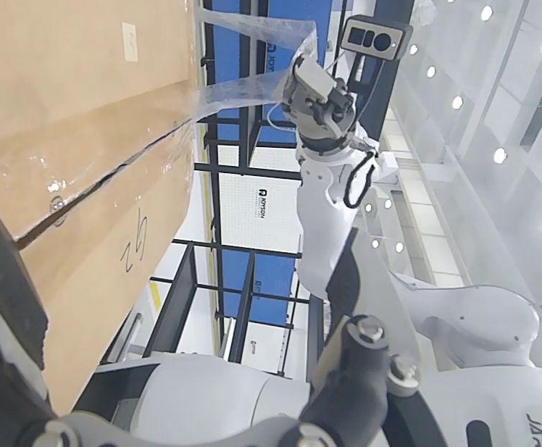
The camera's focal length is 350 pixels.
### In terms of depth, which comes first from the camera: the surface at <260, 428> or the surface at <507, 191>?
In this photo, of the surface at <260, 428> and the surface at <507, 191>, the one closer to the camera is the surface at <260, 428>.

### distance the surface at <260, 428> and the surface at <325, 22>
The actual distance between the surface at <260, 428> and the surface at <325, 22> is close to 2.92 m.

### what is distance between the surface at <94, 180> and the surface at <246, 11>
In the real scene, the surface at <94, 180> and the surface at <246, 11> are separated by 0.82 m, point to point.

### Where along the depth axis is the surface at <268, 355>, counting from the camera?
From the viewpoint of this photo, the surface at <268, 355> is 4.18 m away.

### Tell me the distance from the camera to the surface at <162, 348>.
From the viewpoint of this photo, the surface at <162, 348> is 1.46 m away.

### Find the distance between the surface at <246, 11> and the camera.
The scene depth at the surface at <246, 11> is 0.82 m.

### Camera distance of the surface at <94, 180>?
The distance from the camera to the surface at <94, 180> is 0.16 m.

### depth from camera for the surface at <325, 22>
The distance between the lens and the surface at <325, 22> is 2.57 m.

